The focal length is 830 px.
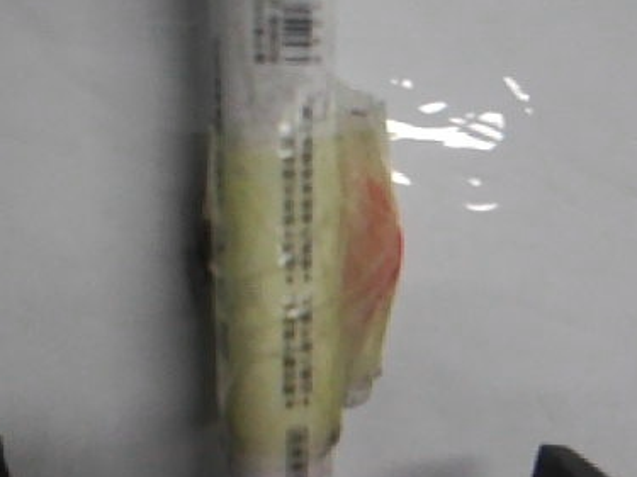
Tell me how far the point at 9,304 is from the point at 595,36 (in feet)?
0.324

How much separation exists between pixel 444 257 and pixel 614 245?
0.028 metres

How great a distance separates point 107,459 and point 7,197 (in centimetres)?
4.5

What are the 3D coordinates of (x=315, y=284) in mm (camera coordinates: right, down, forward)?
(0, 6, 104)

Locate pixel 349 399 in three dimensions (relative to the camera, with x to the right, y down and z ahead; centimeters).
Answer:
(0.4, 2.3, 12.1)

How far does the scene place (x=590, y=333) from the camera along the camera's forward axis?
0.143m

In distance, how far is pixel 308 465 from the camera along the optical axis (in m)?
0.109

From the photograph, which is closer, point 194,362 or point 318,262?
point 318,262

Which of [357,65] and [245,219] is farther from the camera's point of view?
[357,65]

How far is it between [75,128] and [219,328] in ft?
0.126

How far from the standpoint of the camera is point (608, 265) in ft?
0.464

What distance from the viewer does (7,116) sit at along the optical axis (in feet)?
0.396

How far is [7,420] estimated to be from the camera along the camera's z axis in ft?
0.424

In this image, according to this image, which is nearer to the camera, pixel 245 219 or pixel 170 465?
pixel 245 219

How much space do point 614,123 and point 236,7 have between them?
0.229ft

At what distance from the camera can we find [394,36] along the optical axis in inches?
5.01

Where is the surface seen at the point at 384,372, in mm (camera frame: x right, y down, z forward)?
(11, 22, 138)

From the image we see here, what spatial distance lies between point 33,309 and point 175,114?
0.122 feet

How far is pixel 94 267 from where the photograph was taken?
5.00 inches

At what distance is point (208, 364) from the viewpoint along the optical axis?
133 millimetres

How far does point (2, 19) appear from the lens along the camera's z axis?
118 millimetres
